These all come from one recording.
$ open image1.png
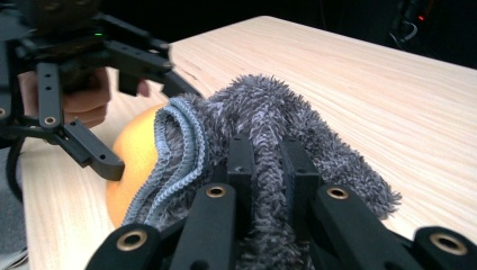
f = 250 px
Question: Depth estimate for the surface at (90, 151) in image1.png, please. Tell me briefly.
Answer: The camera is 5.8 inches from the surface at (90, 151) in image1.png.

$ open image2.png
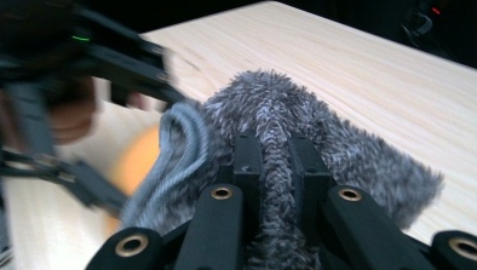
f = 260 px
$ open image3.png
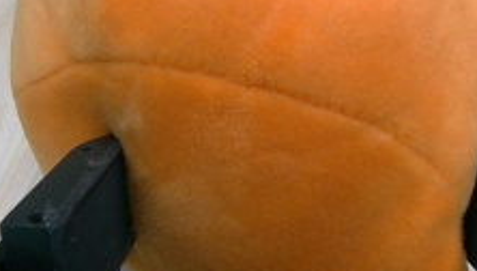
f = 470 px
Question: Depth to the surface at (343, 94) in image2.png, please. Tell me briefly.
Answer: I'd estimate 14.2 inches.

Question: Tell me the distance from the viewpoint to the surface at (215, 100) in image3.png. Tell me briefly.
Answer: The camera is 2.8 inches from the surface at (215, 100) in image3.png.

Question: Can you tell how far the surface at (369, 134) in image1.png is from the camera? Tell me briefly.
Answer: It's 11.3 inches away.

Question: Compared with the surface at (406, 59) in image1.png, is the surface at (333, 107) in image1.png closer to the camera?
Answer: yes

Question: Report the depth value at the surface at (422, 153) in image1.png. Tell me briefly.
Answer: Close to 10.1 inches.

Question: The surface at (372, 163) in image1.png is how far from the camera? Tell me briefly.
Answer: Somewhere near 9.9 inches.

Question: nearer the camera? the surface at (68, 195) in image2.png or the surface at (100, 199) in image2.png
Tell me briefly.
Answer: The surface at (100, 199) in image2.png is closest.

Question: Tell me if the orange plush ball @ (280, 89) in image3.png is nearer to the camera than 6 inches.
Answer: yes

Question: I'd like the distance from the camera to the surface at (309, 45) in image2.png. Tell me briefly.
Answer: It's about 18.9 inches away.

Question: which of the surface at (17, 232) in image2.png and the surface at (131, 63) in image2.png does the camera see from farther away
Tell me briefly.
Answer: The surface at (17, 232) in image2.png is the farther one.

